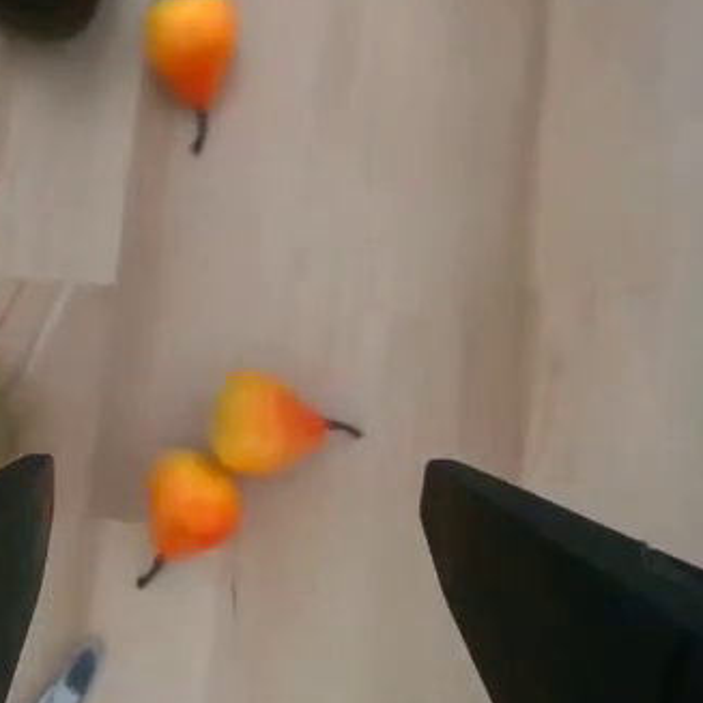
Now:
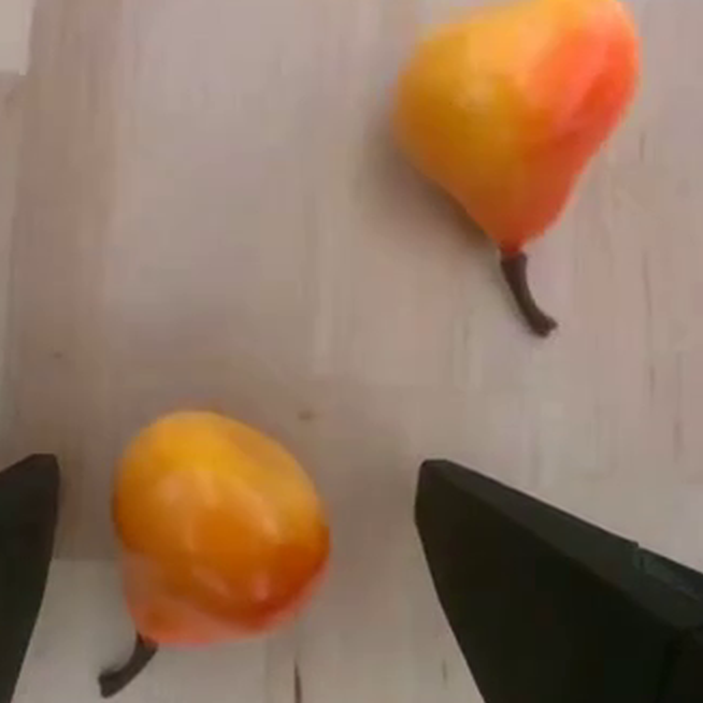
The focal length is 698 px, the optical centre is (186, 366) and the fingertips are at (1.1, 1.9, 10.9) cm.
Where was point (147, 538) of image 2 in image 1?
[161, 504]
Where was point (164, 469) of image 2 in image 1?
[168, 472]
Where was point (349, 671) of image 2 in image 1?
[261, 578]
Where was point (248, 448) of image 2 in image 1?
[204, 466]
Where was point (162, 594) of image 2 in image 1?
[169, 532]
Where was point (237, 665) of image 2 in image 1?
[206, 570]
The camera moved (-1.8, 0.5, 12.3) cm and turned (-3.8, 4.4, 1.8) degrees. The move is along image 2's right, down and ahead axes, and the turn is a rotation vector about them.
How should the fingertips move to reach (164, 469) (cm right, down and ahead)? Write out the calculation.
Match in image 1: (168, 472)
Lens distortion: small
Without the rotation = (168, 472) rotated by (3.8, -4.4, -1.8) degrees = (117, 427)
Shift in x = 117 − 164 = -47 px
Pixels from centre = 117 − 186 = -69 px
Depth = (focal length × move right − pixels from centre × move ahead) ÷ shift = (698 × (-1.8) − (-69) × 12.3) ÷ (-47) = (-1256.4 − (-848.7)) ÷ (-47) = -407.7 ÷ (-47) = 8.7 cm
Right of the camera = (x − centre x) × depth ÷ focal length = (164 − 186) × 8.7 ÷ 698 = -0.3 cm
Down from the camera = (y − centre y) × depth ÷ focal length = (469 − 366) × 8.7 ÷ 698 = 1.3 cm
Offset = (right, down, depth) − fingertips = (-0.3, 1.3, 8.7) − (1.1, 1.9, 10.9) = (-1.4, -0.6, -2.2) cm
Would the fingertips close on that exact spot? maybe
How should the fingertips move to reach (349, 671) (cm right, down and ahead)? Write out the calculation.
Match in image 1: (261, 578)
Lens distortion: small
Without the rotation = (261, 578) rotated by (3.8, -4.4, -1.8) degrees = (212, 526)
Shift in y = 526 − 671 = -145 px
Pixels from centre = 526 − 366 = 160 px
Depth = (focal length × move down − pixels from centre × move ahead) ÷ shift = (698 × 0.5 − 160 × 12.3) ÷ (-145) = (349 − 1968) ÷ (-145) = -1619 ÷ (-145) = 11.2 cm
Right of the camera = (x − centre x) × depth ÷ focal length = (349 − 186) × 11.2 ÷ 698 = 2.6 cm
Down from the camera = (y − centre y) × depth ÷ focal length = (671 − 366) × 11.2 ÷ 698 = 4.9 cm
Offset = (right, down, depth) − fingertips = (2.6, 4.9, 11.2) − (1.1, 1.9, 10.9) = (1.5, 3.0, 0.3) cm
Would the fingertips close on that exact spot? no
